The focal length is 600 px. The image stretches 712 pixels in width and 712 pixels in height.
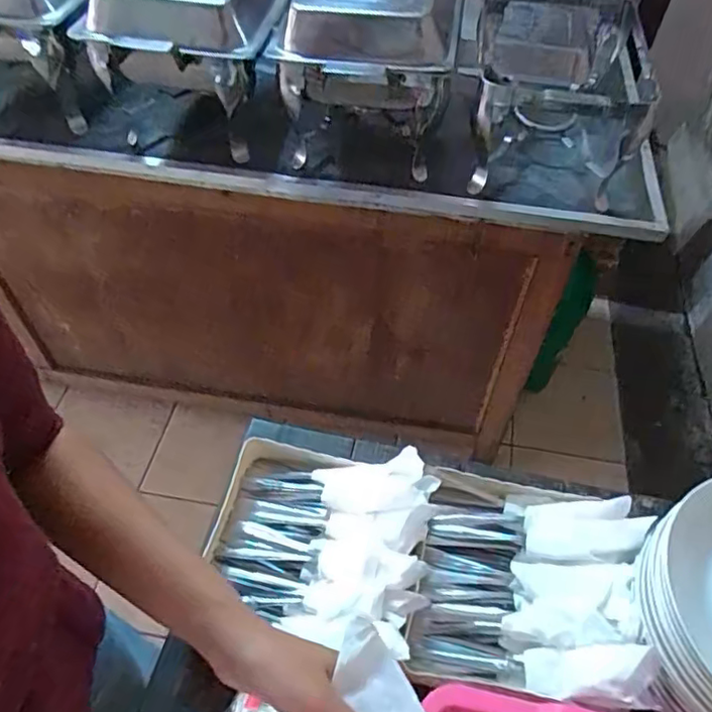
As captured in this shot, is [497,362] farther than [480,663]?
Yes

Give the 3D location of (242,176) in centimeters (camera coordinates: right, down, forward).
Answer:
(-17.7, -28.0, 93.6)

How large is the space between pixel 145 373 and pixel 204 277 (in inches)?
16.17

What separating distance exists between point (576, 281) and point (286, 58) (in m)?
1.171

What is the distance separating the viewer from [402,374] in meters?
1.285

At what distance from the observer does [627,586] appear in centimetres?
55.8

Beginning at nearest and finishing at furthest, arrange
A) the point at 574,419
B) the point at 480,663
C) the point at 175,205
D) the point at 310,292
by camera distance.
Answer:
the point at 480,663 < the point at 175,205 < the point at 310,292 < the point at 574,419

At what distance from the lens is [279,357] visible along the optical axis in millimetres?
1305

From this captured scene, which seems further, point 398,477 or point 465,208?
point 465,208

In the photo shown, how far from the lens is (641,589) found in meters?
0.552

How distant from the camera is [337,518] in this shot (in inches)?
25.37

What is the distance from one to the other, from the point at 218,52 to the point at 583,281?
1235 mm

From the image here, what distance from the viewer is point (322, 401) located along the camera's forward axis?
1.398 meters

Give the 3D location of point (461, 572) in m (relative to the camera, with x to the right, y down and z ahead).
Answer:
(0.113, 0.231, 0.635)

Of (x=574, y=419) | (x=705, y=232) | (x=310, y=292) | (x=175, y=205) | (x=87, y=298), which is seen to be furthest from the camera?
(x=705, y=232)

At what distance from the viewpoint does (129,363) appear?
4.707 feet

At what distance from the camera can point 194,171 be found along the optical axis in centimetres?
95.0

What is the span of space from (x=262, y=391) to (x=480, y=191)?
72.8 centimetres

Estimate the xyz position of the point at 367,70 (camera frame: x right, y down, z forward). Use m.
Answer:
(0.016, -0.377, 0.783)

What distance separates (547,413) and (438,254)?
2.700 feet

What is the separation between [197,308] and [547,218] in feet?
2.332

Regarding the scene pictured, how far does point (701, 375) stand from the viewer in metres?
1.664

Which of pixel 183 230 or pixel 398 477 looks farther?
pixel 183 230
